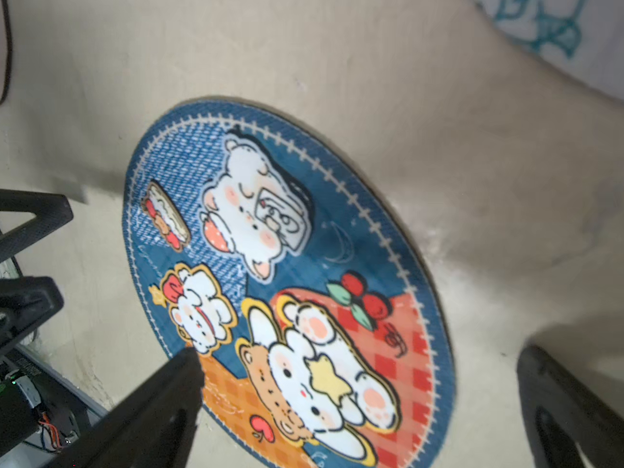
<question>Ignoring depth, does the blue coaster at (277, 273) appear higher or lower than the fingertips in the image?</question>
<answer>Higher.</answer>
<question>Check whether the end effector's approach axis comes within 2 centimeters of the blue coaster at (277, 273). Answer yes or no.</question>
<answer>No.</answer>
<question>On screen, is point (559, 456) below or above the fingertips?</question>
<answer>Below.</answer>
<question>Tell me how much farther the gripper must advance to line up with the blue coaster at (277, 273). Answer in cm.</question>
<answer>Approximately 4 centimeters.</answer>
